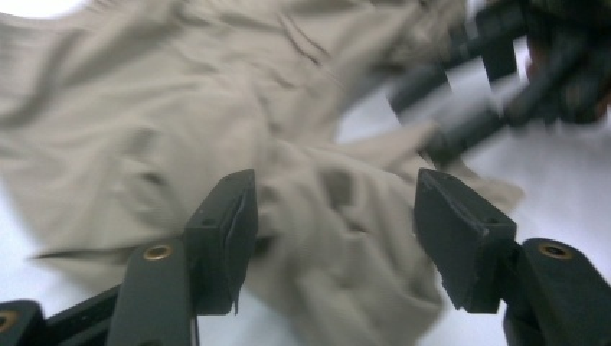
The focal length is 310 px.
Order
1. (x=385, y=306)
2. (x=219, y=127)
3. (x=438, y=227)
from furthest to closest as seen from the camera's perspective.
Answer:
(x=219, y=127)
(x=385, y=306)
(x=438, y=227)

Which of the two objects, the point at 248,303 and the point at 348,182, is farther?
the point at 348,182

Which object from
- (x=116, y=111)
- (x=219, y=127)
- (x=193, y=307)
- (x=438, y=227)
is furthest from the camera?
(x=116, y=111)

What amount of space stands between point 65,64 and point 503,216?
0.271 m

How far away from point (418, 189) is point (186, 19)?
0.266 m

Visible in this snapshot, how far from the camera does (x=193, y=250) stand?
0.068 metres

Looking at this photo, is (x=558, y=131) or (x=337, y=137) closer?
(x=337, y=137)

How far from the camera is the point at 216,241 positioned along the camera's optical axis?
0.068 meters

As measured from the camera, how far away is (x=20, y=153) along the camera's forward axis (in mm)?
174

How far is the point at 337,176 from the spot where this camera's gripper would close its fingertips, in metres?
0.051

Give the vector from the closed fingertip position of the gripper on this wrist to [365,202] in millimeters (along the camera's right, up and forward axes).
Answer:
(19, -8, 39)

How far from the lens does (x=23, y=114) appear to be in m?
0.187

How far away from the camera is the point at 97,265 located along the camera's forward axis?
0.408 feet

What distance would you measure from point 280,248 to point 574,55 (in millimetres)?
172

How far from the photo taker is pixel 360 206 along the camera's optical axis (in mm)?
150

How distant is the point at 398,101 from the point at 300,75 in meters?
0.082

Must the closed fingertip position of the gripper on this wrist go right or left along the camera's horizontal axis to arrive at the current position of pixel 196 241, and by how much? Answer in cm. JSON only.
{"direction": "left", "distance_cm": 3.4}

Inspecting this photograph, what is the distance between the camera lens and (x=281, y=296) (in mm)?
129

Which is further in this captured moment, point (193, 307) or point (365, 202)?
point (365, 202)

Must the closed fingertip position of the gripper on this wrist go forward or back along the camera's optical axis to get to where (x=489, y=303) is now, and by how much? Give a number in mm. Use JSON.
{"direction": "back", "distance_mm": 41}

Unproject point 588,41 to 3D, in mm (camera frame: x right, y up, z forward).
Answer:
(142, 66, 155)

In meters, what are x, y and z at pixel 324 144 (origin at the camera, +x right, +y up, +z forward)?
(0.013, 0.017, 0.195)

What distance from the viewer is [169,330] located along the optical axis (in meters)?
0.047

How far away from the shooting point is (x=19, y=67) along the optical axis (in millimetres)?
204

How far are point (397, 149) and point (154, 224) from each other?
13.3 cm

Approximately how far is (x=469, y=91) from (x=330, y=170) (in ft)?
0.617

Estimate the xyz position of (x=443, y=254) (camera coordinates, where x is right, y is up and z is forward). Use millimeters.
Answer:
(37, -22, 84)
